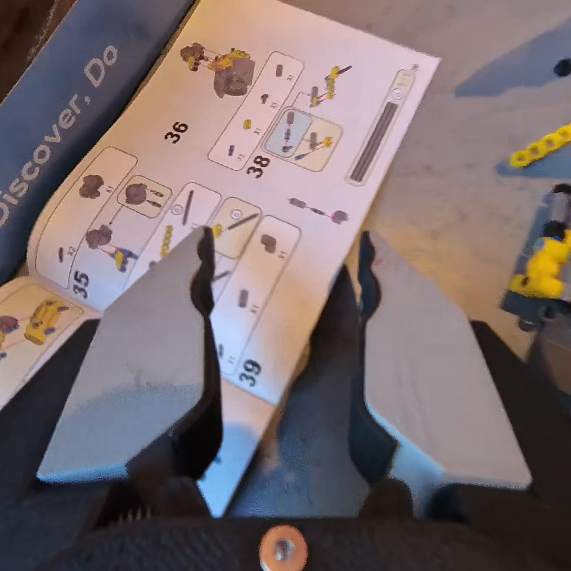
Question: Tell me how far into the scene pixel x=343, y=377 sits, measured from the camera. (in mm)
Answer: 171 mm.

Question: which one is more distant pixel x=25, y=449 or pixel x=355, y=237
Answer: Pixel x=355, y=237.

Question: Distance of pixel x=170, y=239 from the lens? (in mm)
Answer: 172 mm.

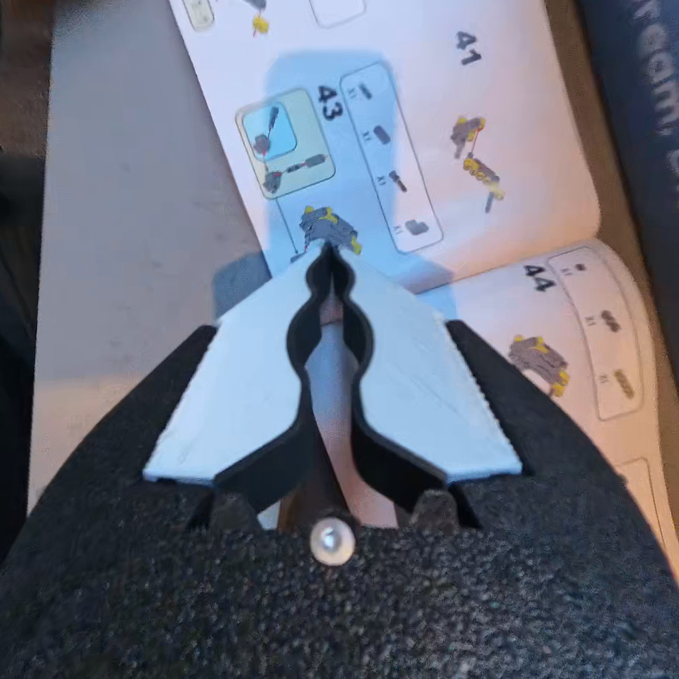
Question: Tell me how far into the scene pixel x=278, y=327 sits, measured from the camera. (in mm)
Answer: 96 mm.

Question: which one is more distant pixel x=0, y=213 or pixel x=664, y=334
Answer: Pixel x=0, y=213.

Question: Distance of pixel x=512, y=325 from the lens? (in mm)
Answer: 148 mm.

